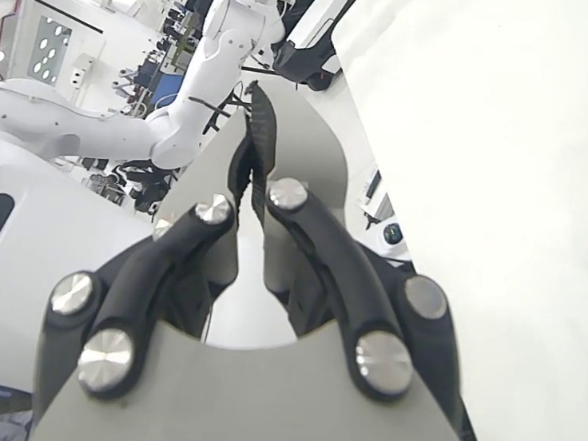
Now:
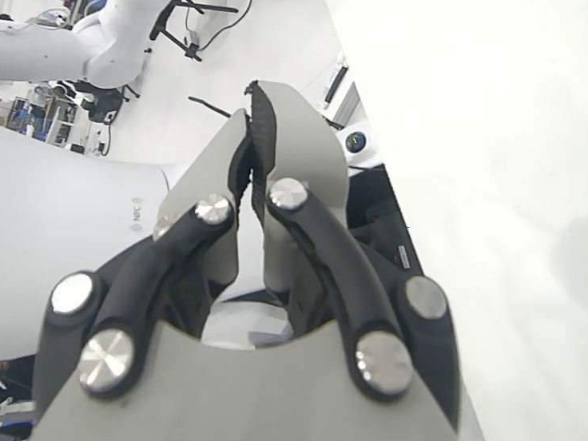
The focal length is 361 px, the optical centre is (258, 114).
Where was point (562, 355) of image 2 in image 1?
[554, 394]
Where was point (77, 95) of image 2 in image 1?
[127, 184]
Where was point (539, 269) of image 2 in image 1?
[530, 317]
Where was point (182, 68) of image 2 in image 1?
hidden
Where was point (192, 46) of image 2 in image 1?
hidden
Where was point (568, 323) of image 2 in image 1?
[556, 363]
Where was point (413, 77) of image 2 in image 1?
[424, 160]
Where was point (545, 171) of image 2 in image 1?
[528, 233]
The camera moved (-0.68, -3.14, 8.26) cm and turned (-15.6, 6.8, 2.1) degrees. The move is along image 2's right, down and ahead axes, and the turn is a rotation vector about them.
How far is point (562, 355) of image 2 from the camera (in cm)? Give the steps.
In image 1: (554, 394)
Lens distortion: small
Without the rotation = (554, 394) rotated by (15.6, -6.8, -2.1) degrees = (461, 240)
Disparity in y = 240 - 355 = -115 px
Pixels from centre = 240 - 114 = 126 px
Depth = (focal length * move down - pixels from centre * move ahead) / disparity = (361 * (-3.14) - 126 * 8.26) / (-115) = (-1133.54 - 1040.76) / (-115) = -2174.3 / (-115) = 18.9 cm
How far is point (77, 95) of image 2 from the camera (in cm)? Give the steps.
In image 1: (127, 184)
Lens distortion: small
Without the rotation = (127, 184) rotated by (15.6, -6.8, -2.1) degrees = (80, 91)
Disparity in y = 91 - 95 = -4 px, too small to triangulate
Estimated depth: about 450.8 cm
